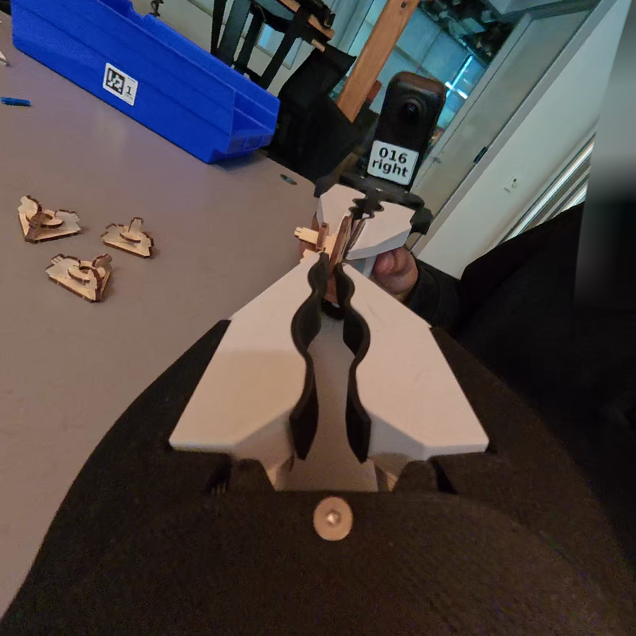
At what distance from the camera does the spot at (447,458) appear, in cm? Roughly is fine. 6 cm.
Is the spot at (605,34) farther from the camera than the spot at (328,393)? Yep.
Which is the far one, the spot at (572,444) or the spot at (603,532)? The spot at (572,444).
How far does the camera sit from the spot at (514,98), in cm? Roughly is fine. 275 cm.
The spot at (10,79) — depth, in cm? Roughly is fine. 34 cm.
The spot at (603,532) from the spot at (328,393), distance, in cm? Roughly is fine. 19 cm.
